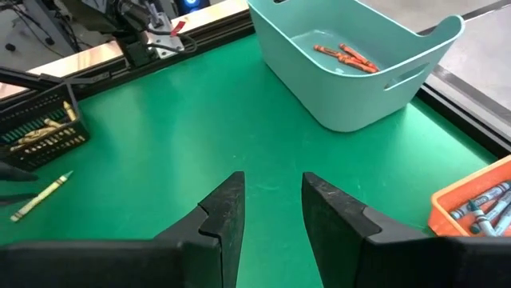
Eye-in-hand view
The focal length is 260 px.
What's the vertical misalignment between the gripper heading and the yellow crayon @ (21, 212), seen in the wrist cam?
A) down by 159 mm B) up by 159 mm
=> A)
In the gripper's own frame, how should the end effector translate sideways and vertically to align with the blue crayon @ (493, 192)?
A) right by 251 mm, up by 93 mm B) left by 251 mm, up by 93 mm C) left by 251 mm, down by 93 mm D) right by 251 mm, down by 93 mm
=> D)
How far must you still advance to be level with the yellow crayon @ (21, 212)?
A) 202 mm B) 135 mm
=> A)
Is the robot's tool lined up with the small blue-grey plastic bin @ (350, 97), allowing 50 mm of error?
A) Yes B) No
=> B)
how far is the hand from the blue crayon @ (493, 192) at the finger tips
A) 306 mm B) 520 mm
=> A)
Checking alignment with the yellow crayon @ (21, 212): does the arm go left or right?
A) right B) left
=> B)
